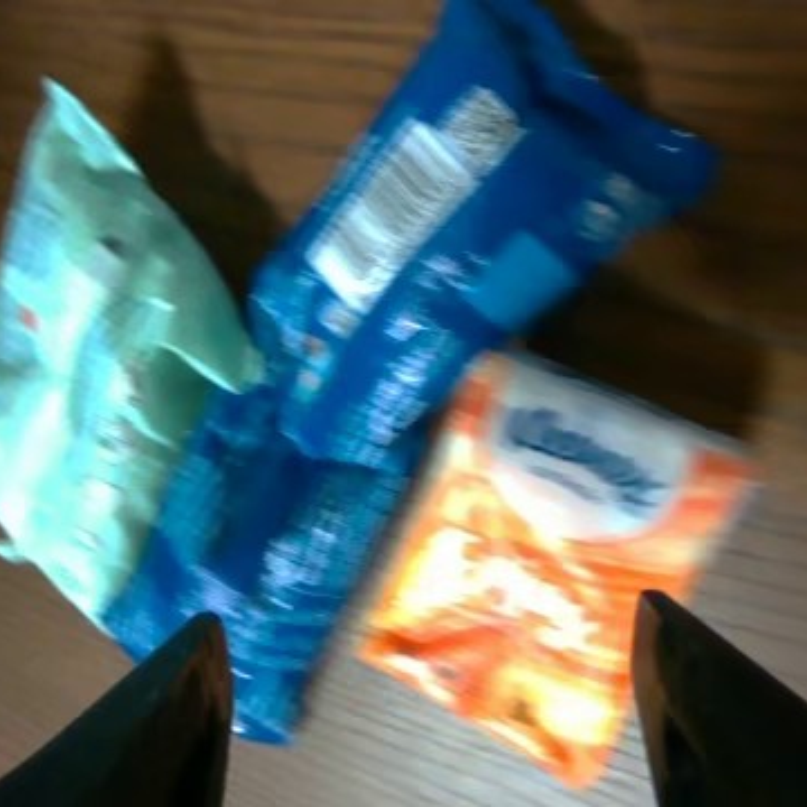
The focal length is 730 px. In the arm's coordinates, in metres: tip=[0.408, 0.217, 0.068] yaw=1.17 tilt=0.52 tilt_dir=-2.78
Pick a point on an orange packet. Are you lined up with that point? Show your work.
Orange packet: at (581, 496)
Where the gripper would land: (499, 576)
Offset right in the image ~ 0.015 m
Offset up in the image ~ 0.016 m
Image right, in the arm's axes = (cos(yaw), sin(yaw)) = (cos(1.17), sin(1.17)) = (0.390, 0.921)
Image up, in the arm's axes = (-sin(yaw), cos(yaw)) = (-0.921, 0.390)
Move = offset right * image right + offset up * image up = 0.015 * (0.390, 0.921) + 0.016 * (-0.921, 0.390) = (-0.009, 0.020) m
New position = tip + move = (0.408, 0.217) + (-0.009, 0.020) = (0.399, 0.237) m
Length of the move = sqrt((-0.009)**2 + 0.020**2) = 0.022 m
Lined up (within 0.02 m)? 0.022 >= 0.02, so no
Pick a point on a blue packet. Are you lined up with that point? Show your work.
Blue packet: at (512, 171)
Where the gripper would land: (499, 576)
Offset right in the image ~ 0.002 m
Offset up in the image ~ 0.074 m
Image right, in the arm's axes = (cos(yaw), sin(yaw)) = (cos(1.17), sin(1.17)) = (0.390, 0.921)
Image up, in the arm's axes = (-sin(yaw), cos(yaw)) = (-0.921, 0.390)
Move = offset right * image right + offset up * image up = 0.002 * (0.390, 0.921) + 0.074 * (-0.921, 0.390) = (-0.067, 0.031) m
New position = tip + move = (0.408, 0.217) + (-0.067, 0.031) = (0.341, 0.248) m
Length of the move = sqrt((-0.067)**2 + 0.031**2) = 0.074 m
Lined up (within 0.02 m)? 0.074 >= 0.02, so no
